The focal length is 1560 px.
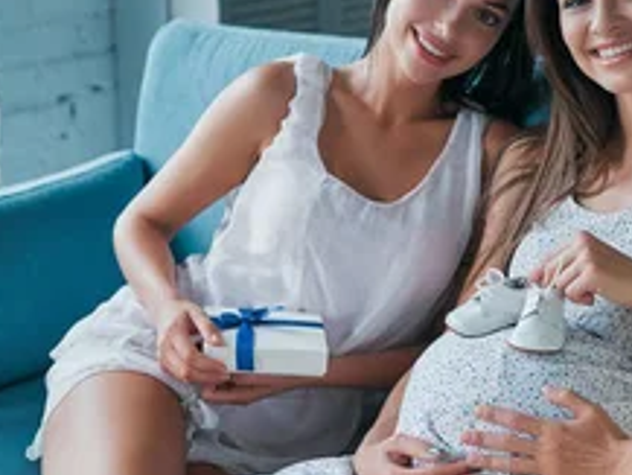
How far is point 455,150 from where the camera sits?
1982 millimetres

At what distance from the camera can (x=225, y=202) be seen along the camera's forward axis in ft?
7.33

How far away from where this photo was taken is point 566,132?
1854mm

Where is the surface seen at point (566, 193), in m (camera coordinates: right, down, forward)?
(0.29, -0.05, 1.82)

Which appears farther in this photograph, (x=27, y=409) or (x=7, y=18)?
(x=7, y=18)

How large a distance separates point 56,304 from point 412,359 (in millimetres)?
620

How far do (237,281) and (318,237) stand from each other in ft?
0.45

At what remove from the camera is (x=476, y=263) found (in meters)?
1.90

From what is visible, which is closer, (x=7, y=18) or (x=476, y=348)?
(x=476, y=348)

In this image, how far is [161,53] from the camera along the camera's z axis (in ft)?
8.16

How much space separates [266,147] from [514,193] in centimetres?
35

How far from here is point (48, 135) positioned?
10.3 feet

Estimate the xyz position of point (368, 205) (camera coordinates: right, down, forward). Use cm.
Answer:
(7, -4, 196)

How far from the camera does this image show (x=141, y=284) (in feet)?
6.67

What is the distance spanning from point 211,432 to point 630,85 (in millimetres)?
665

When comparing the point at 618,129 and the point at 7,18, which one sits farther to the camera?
the point at 7,18

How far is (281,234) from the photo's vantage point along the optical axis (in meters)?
1.98

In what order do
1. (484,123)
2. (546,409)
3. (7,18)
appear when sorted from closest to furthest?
(546,409) → (484,123) → (7,18)

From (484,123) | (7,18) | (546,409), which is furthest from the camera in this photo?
(7,18)

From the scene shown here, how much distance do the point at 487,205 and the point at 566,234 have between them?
0.62 ft

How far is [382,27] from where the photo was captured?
205 cm

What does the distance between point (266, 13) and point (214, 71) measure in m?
1.00

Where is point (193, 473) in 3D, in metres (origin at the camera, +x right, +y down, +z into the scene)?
(-0.15, 0.29, 1.88)
